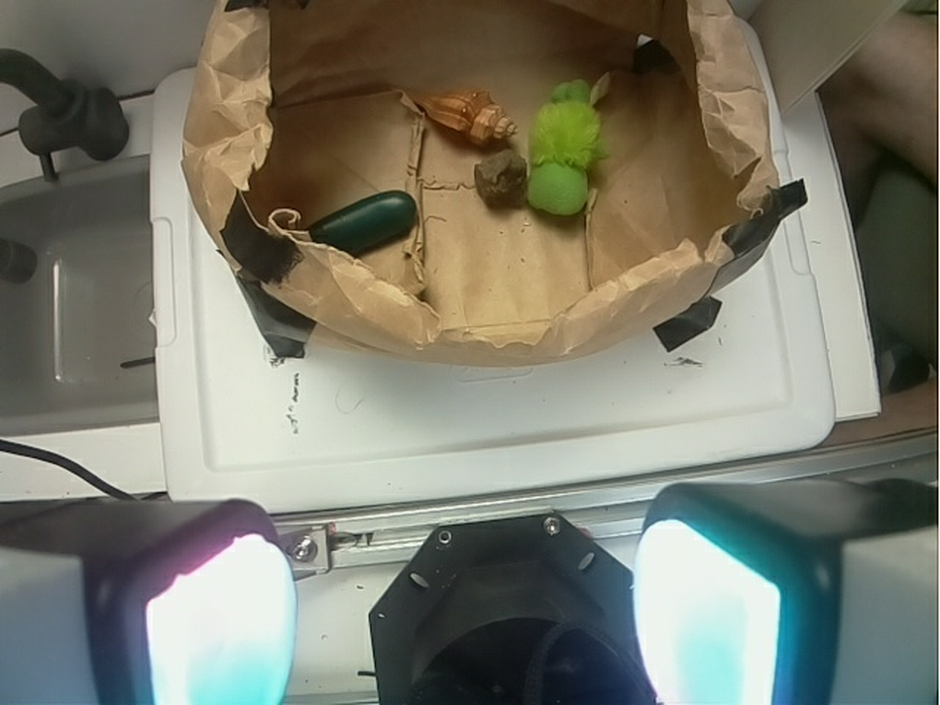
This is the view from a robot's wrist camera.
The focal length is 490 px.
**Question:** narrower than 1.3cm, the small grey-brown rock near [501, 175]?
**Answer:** no

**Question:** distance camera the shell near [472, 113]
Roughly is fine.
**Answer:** approximately 11in

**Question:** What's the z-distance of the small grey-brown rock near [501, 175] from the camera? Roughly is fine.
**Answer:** approximately 11in

